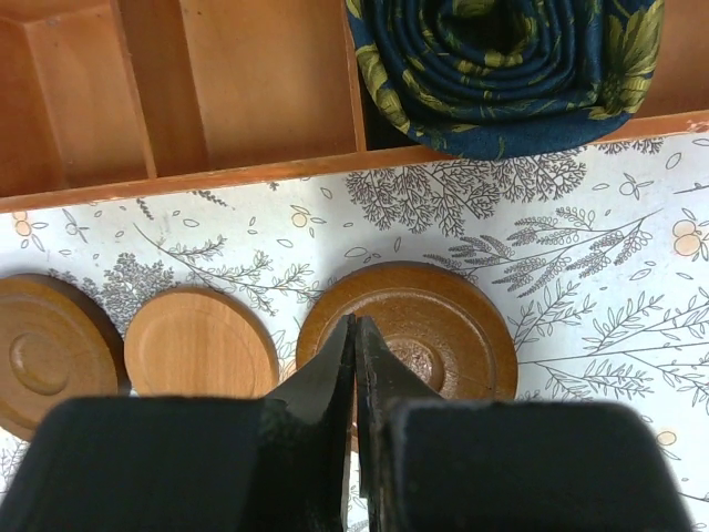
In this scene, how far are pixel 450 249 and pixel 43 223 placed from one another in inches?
8.73

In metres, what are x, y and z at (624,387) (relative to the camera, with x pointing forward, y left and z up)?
(0.208, -0.129, -0.056)

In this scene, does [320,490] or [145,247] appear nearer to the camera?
[320,490]

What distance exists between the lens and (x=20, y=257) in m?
0.248

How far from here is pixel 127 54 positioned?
0.518 ft

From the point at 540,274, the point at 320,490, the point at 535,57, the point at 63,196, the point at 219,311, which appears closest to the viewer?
the point at 320,490

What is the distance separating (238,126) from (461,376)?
0.160 metres

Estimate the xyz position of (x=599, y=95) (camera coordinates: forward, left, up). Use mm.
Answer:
(130, -73, 53)

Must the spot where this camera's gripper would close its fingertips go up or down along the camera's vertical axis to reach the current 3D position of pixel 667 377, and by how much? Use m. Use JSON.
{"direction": "down", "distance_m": 0.032}

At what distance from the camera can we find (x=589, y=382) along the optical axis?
0.211 metres

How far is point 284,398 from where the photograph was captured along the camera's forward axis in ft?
0.257

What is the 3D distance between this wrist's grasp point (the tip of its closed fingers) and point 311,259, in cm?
7.6

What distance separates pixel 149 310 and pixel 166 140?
10.1 cm

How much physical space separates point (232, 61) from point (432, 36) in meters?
0.098

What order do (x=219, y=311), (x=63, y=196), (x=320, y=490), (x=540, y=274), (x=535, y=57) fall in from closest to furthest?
1. (x=320, y=490)
2. (x=535, y=57)
3. (x=63, y=196)
4. (x=540, y=274)
5. (x=219, y=311)

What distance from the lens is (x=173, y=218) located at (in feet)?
0.738

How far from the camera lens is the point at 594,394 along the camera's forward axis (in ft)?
0.695

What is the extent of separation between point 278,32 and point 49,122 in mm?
129

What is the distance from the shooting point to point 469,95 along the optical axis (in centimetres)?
14.7

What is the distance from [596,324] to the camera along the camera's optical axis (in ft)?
0.665

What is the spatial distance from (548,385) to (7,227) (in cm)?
30.7

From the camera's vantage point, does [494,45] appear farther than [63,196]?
No

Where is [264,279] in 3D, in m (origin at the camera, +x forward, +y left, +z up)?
(0.225, 0.049, -0.005)

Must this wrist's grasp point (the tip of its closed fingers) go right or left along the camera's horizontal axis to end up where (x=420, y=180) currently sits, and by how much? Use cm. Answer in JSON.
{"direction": "right", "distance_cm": 2.9}

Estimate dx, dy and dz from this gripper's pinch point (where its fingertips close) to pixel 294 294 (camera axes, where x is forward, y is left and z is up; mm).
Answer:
(75, 32, 7)

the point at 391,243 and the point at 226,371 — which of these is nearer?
the point at 391,243

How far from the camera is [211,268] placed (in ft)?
0.750
